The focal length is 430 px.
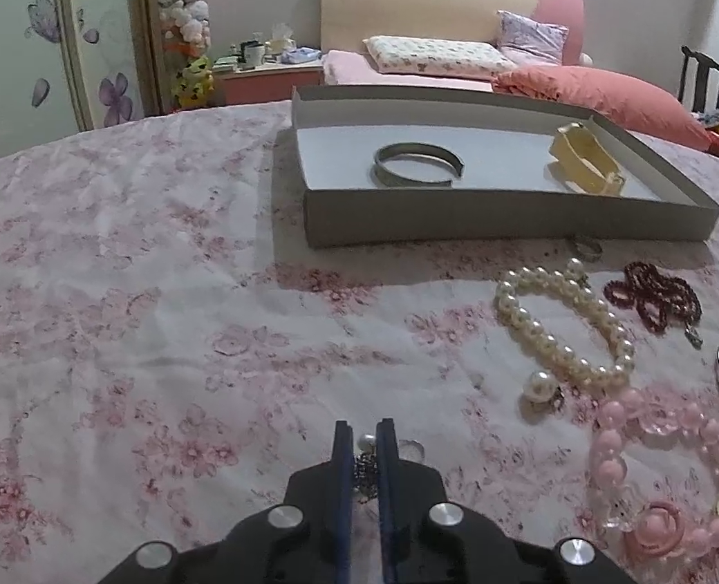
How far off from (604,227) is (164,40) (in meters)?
2.130

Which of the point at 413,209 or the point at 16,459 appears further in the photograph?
the point at 413,209

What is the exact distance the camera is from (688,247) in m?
0.259

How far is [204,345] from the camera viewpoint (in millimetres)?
171

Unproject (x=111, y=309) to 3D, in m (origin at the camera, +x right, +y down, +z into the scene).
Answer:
(-0.123, 0.006, 0.186)

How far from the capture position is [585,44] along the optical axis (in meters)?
2.011

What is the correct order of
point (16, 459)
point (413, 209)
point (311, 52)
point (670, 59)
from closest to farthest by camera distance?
point (16, 459), point (413, 209), point (311, 52), point (670, 59)

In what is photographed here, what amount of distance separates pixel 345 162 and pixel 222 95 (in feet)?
6.003

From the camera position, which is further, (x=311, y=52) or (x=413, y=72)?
(x=311, y=52)

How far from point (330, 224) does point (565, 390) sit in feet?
0.446

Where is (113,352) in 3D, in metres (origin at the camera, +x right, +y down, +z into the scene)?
(-0.110, 0.025, 0.166)

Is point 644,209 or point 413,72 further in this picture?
point 413,72

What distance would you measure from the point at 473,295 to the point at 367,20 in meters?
2.122

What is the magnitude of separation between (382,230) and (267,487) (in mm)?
141

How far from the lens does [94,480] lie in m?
0.121

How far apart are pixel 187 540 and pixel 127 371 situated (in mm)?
79

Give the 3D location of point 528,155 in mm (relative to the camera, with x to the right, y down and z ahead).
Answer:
(146, -122, 339)

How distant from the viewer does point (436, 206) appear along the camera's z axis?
0.702 ft

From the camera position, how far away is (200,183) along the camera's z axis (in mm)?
280

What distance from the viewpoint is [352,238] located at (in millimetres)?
221

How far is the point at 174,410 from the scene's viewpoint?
0.146 meters

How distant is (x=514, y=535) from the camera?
115 millimetres

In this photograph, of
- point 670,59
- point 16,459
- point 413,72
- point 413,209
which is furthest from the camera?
point 670,59
